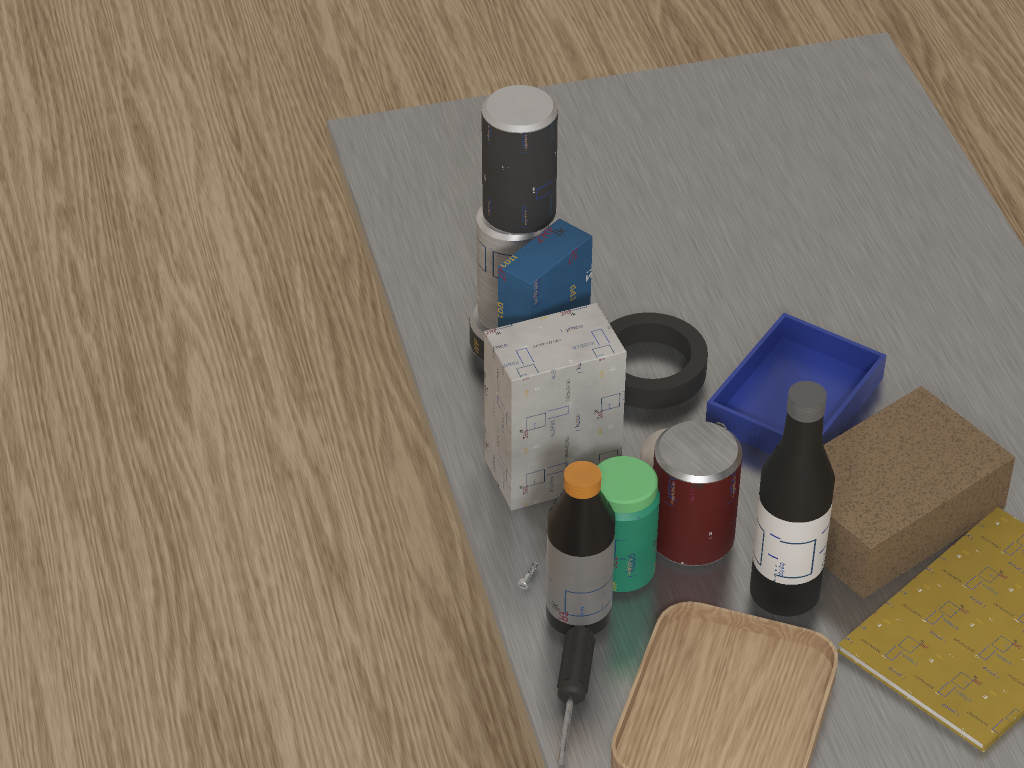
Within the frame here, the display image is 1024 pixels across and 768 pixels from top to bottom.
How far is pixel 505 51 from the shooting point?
381.9 centimetres

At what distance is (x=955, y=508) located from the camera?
2.112 meters

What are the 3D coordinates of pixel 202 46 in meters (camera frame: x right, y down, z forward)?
(-0.479, -0.522, 3.828)

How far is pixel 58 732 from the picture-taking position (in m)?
2.855

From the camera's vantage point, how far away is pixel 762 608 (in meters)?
2.089

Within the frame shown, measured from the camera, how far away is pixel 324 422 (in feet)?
10.584

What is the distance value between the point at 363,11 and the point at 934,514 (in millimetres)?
2021

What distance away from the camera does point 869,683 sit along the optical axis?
203.1 cm

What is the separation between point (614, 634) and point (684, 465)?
0.153 m

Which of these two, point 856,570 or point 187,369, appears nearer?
point 856,570

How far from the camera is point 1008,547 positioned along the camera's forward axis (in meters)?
2.128

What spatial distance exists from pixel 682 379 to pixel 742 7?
1.761 m

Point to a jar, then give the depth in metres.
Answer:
(632, 519), 2.035 metres

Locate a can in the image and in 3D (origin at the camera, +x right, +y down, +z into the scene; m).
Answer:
(697, 491), at (0.154, 0.089, 2.056)

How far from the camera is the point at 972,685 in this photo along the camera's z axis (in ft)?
6.618

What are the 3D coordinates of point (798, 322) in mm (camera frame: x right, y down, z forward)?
(267, -57, 2308)

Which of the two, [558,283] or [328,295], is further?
[328,295]

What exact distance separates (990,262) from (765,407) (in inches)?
12.33

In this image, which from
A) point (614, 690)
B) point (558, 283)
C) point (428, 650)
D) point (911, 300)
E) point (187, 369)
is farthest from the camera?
point (187, 369)
